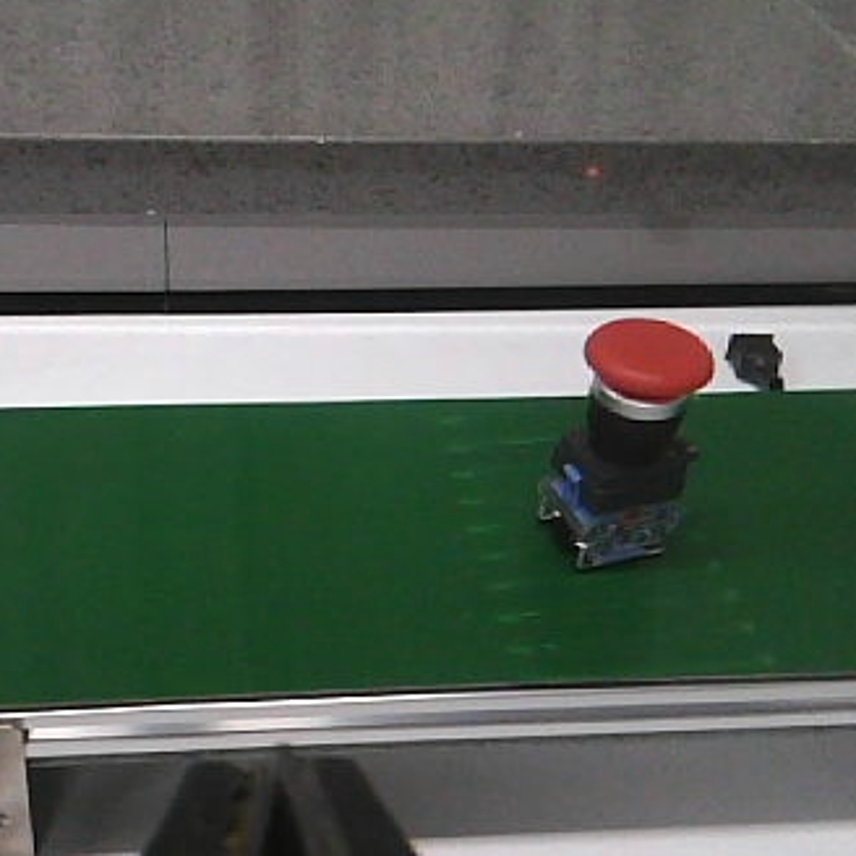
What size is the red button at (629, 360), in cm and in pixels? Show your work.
Real size ≈ 3.6 cm
Endpoints: (585, 360), (711, 360)
Size in pixels = 711 − 585 = 126 px
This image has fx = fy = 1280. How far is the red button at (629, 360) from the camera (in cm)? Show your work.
Depth = focal length × real size / size in pixels = 1280 × 3.6 / 126 = 36.6 cm
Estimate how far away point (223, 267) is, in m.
0.654
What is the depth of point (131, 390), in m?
0.613
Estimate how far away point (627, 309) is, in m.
0.683
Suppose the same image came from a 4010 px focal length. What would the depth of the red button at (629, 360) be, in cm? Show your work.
Depth = focal length × real size / size in pixels = 4010 × 3.6 / 126 = 114.6 cm
